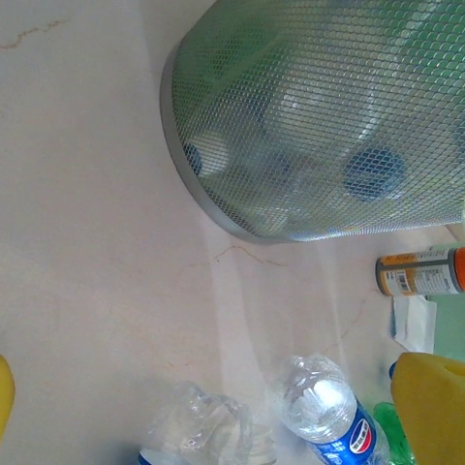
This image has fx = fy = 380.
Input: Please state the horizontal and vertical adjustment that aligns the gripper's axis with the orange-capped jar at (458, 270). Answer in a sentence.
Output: The alignment correction needed for the orange-capped jar at (458, 270) in the gripper's frame is 286 mm to the right and 146 mm down.
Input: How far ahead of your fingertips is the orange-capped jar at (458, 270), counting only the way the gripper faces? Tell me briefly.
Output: Around 288 mm forward.
